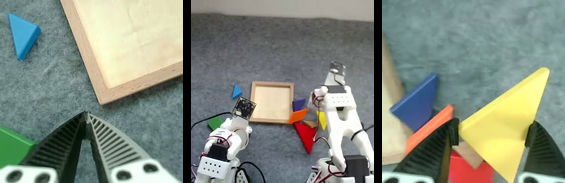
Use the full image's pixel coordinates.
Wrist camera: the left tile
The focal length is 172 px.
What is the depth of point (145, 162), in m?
0.075
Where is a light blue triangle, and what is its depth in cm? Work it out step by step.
Location: (22, 33)
Opposite edges: (13, 37), (40, 31)
Apparent size = sqrt((40 - 13)**2 + (37 - 31)**2) = 28 px
Physical size ~ 2.4 cm
Depth = focal length * physical size / apparent size = 172 * 2.4 / 28 = 14.7 cm
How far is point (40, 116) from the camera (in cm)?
14.5
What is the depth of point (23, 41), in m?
0.149
